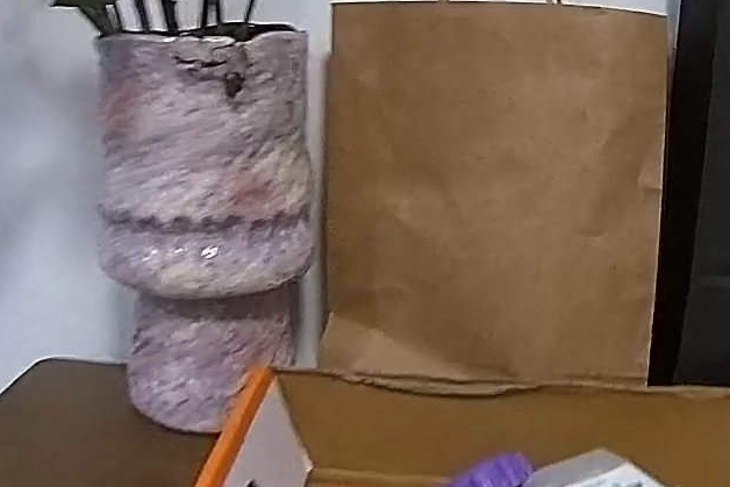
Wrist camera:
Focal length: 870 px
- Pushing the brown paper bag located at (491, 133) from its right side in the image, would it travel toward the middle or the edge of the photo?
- the middle
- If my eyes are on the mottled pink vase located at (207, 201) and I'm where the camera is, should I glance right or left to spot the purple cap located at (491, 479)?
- right
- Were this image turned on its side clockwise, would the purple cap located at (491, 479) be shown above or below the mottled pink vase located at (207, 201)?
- below
